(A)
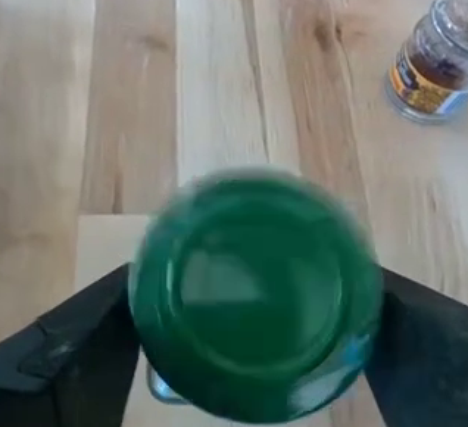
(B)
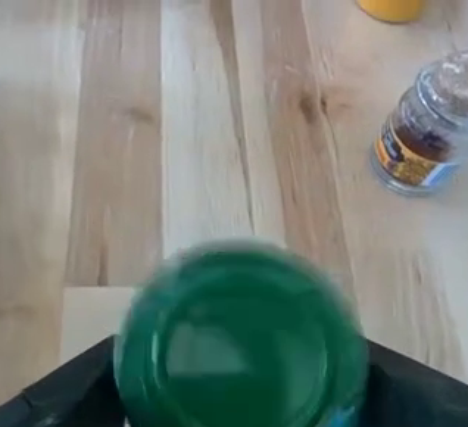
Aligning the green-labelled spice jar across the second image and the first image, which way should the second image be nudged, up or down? Up.
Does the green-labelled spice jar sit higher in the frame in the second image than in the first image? No.
